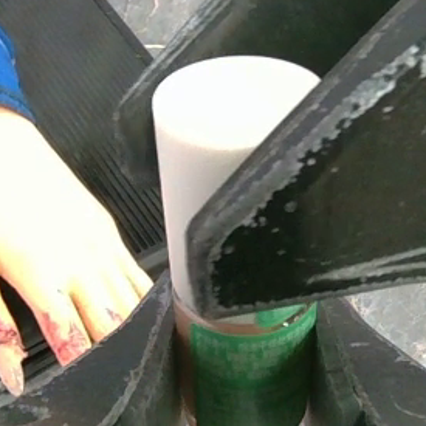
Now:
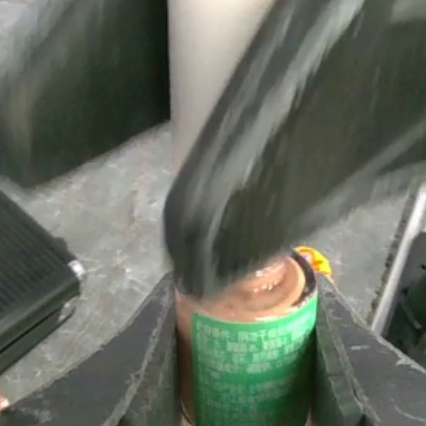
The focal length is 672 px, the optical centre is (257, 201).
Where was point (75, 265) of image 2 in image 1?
hidden
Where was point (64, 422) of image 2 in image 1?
on the gripper
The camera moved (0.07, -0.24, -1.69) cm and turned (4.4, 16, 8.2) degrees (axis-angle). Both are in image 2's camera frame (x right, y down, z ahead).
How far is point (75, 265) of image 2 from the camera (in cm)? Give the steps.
Match in image 1: hidden, so can't triangulate
Depth ≈ 43.4 cm
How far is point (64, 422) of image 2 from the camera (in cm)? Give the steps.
Match in image 1: it moves with the camera, so can't triangulate
Depth ≈ 7.4 cm
